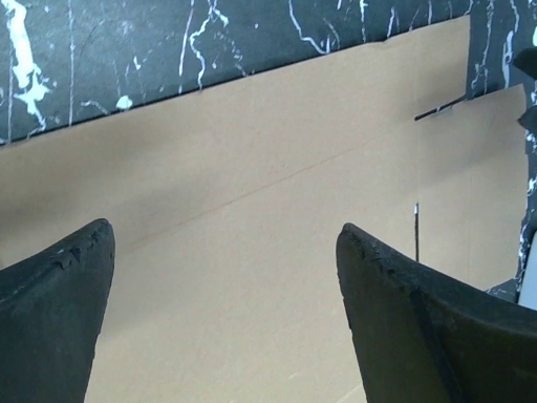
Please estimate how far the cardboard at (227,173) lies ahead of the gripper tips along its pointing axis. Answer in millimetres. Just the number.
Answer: 60
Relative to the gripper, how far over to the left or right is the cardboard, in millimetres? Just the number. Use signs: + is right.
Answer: +1
